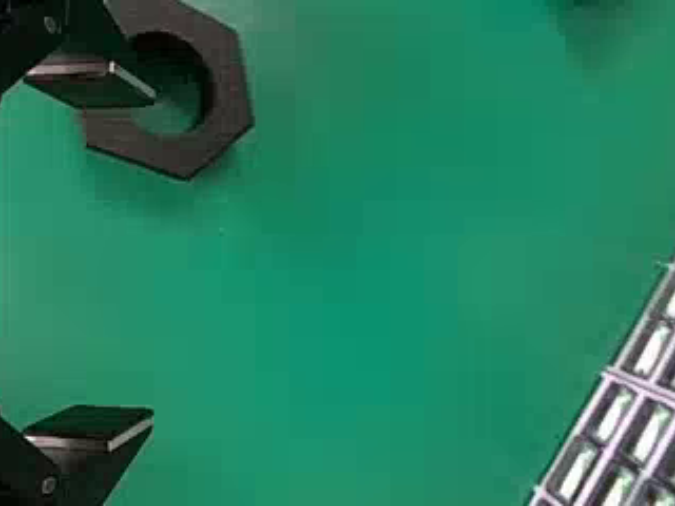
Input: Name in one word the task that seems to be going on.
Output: Grasping
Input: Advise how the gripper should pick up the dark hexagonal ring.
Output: Close the fingers gently on two opposite flat sides, or on the ring's wall through the hole.
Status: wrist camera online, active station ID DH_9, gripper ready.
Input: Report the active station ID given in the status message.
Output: DH_9
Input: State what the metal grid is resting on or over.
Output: The metal grid is over the green surface.
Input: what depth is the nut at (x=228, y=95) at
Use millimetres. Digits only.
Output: 253
